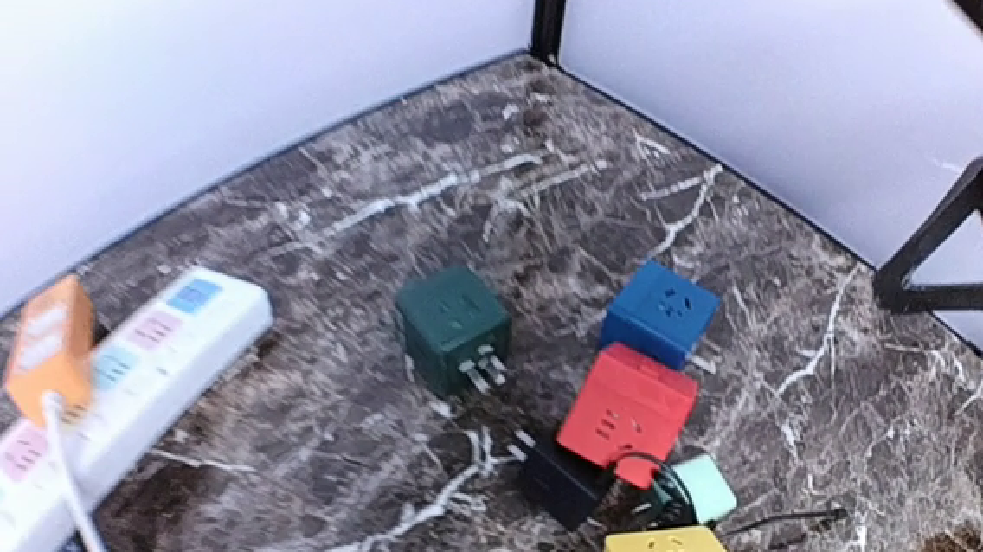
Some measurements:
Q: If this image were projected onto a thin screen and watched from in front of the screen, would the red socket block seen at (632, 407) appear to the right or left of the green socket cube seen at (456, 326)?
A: right
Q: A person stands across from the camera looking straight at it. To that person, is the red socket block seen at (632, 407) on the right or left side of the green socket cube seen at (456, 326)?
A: left
